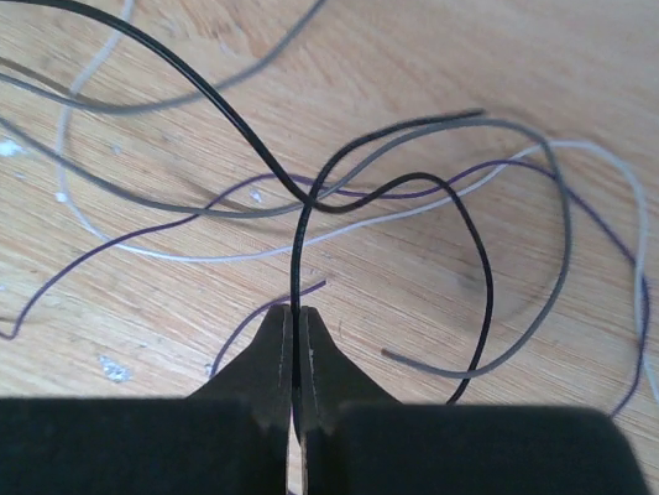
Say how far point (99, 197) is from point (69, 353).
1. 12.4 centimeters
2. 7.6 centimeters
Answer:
2.
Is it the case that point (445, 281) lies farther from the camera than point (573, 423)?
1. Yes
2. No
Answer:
1.
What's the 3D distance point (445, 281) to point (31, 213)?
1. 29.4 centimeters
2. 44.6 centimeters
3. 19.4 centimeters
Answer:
3.
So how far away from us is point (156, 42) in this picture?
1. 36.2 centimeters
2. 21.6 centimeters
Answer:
2.
